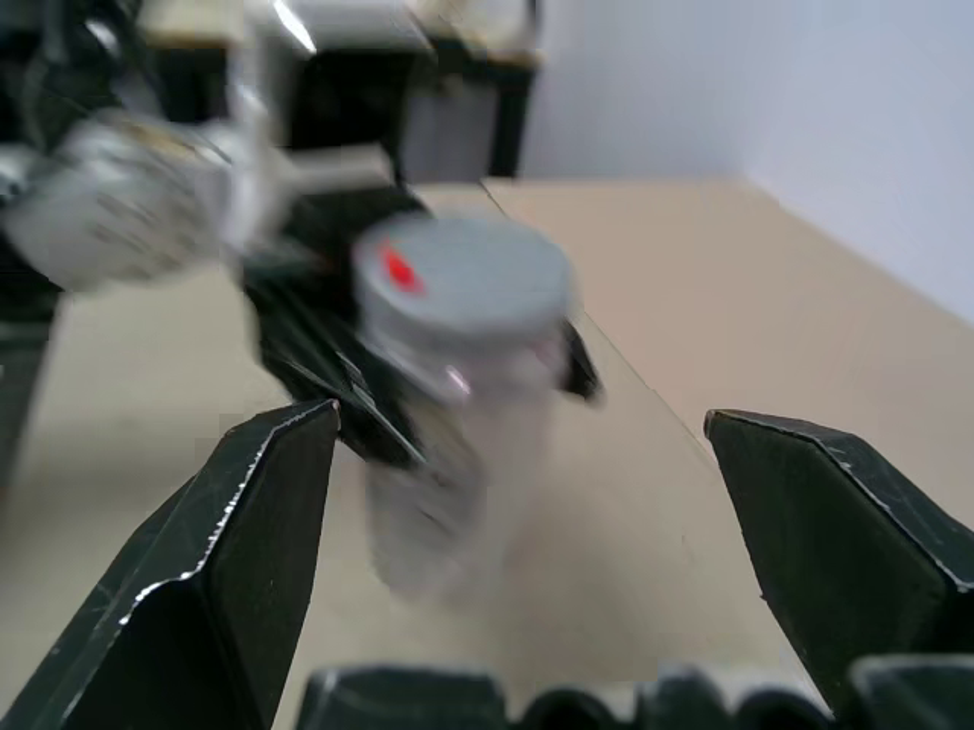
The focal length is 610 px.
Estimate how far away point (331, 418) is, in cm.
9.6
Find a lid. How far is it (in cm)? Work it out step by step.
Location: (442, 282)
Endpoints: (356, 282), (571, 282)
Size in the image = 571 - 356 = 215 px
Actual size ~ 5.1 cm
Depth = focal length * actual size / size in the image = 610 * 5.1 / 215 = 14.5 cm
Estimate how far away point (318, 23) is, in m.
0.147
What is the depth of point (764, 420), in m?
0.088
